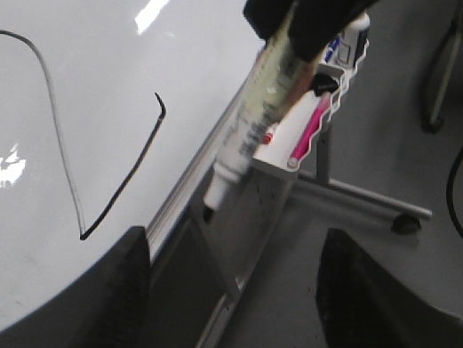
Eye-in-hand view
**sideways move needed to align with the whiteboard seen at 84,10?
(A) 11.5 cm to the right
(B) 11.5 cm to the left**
B

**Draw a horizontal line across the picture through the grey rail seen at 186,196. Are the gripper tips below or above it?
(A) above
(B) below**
B

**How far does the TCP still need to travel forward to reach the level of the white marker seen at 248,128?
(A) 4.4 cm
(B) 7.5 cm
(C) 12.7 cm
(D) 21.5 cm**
B

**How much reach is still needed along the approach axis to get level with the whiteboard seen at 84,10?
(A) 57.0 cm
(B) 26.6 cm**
B

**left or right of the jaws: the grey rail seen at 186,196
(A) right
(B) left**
B

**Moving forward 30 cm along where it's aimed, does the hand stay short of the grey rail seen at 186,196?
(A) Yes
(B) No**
B

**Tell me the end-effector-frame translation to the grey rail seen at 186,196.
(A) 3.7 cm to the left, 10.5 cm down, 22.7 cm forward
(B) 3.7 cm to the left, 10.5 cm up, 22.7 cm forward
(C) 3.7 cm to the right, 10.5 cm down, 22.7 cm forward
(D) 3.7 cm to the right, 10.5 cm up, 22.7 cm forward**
A

